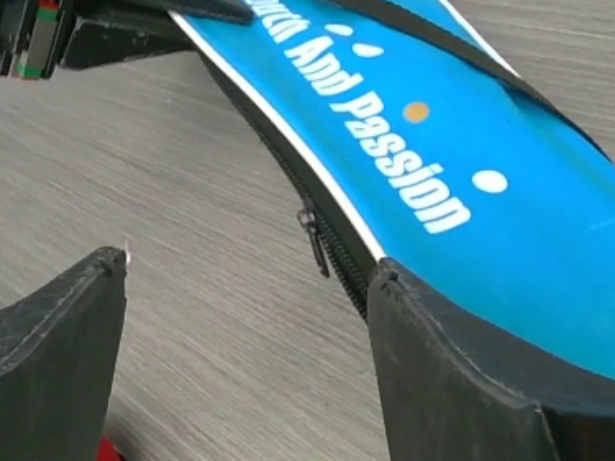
Q: What distance separates point (x=538, y=406) from the camera?
A: 6.9 centimetres
Q: quick q: point (x=200, y=289) under 90 centimetres from the cam? True or false?
A: True
Q: What depth does the camera see point (x=397, y=117) at?
A: 23.2 centimetres
Q: please estimate depth for point (x=118, y=163)
A: 47.6 centimetres
Q: Say the depth of point (x=327, y=447).
A: 33.0 centimetres
Q: Which one's further back, point (x=504, y=130) or point (x=91, y=324)?
A: Point (x=504, y=130)
